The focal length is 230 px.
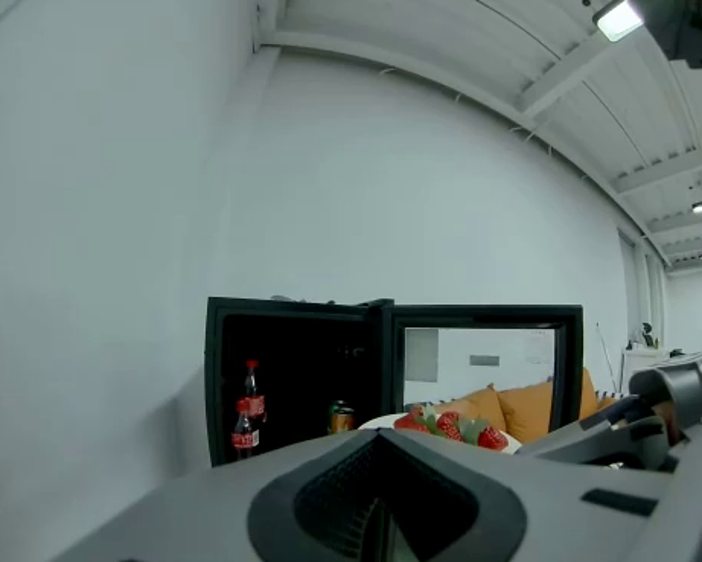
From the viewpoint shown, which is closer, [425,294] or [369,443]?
[369,443]

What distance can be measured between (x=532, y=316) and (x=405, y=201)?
920mm

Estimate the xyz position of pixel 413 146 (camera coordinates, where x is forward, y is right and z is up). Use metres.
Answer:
(1.222, 0.343, 0.781)

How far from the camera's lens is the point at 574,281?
130.1 cm

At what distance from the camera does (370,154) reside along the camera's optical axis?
115.0 centimetres

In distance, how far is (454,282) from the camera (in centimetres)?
108.3

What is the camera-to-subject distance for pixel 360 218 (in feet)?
3.452

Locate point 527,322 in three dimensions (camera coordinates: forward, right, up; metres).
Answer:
(0.332, 0.308, -0.065)

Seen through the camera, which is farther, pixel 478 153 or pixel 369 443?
pixel 478 153

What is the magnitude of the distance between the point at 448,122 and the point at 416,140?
1.235 ft

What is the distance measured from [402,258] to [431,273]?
16.3 cm

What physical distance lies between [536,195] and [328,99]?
156.4 cm

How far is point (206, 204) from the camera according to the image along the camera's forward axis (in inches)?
36.26

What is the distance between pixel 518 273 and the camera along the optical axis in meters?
1.188

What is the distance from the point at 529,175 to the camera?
55.61 inches

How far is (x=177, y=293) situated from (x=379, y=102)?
150.1cm

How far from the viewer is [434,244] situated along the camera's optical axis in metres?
1.101

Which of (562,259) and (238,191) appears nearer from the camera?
(238,191)

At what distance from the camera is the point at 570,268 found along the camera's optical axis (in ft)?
4.310

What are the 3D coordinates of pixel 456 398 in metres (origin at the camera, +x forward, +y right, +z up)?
(0.392, 0.209, -0.232)

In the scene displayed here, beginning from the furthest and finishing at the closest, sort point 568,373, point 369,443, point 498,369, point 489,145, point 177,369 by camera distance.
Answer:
1. point 489,145
2. point 177,369
3. point 498,369
4. point 568,373
5. point 369,443

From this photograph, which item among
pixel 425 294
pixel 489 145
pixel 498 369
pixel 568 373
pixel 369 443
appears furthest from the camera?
pixel 489 145

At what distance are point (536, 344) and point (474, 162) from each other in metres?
1.388
